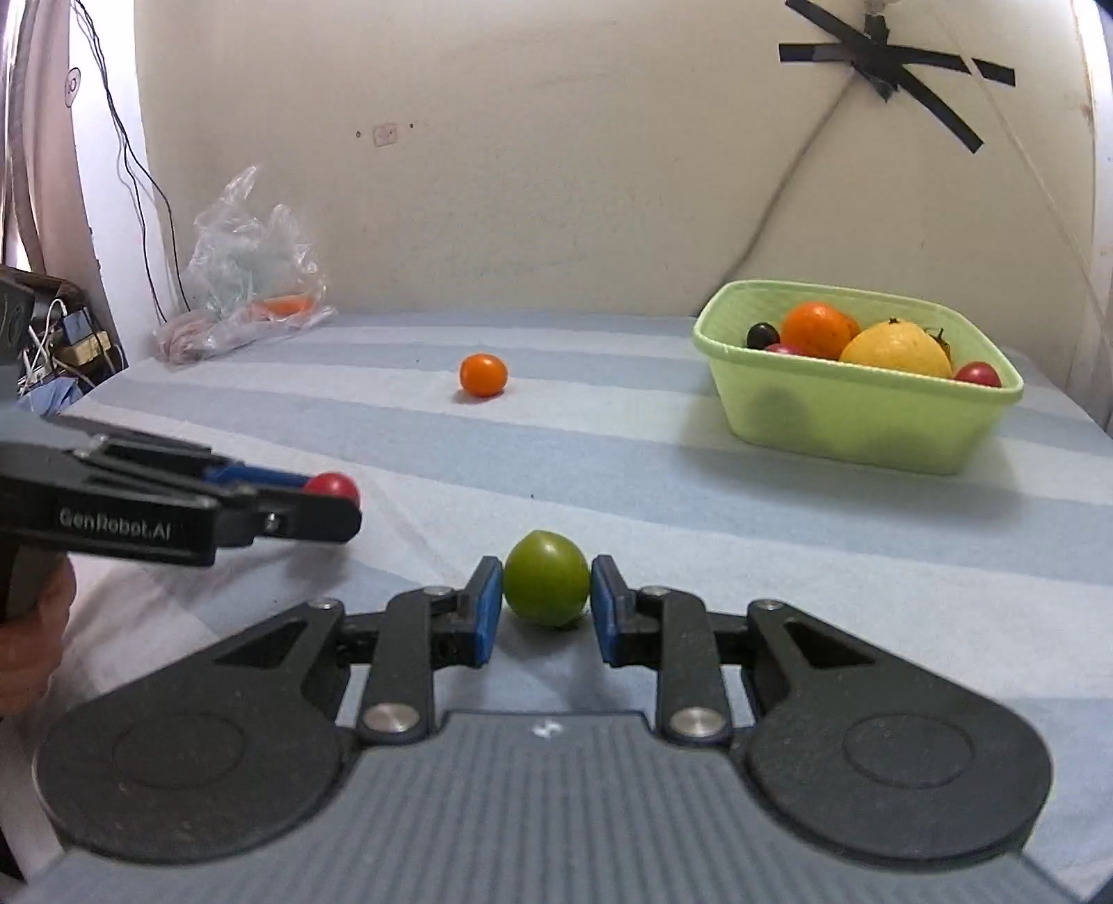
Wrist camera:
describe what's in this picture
Two black grippers each hold a small round fruit or vegetable, one green and one red, over a striped cloth, with a small orange one, a container of produce and a clear plastic bag further back against a pale wall.

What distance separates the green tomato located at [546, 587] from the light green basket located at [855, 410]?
163 millimetres

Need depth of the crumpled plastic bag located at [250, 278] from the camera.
596 millimetres

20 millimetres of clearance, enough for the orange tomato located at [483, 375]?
no

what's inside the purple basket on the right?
The basket is light green, not purple, and it holds assorted round produce in orange, yellow, red and black.

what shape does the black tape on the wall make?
The strips of black tape cross each other in a rough star shape.

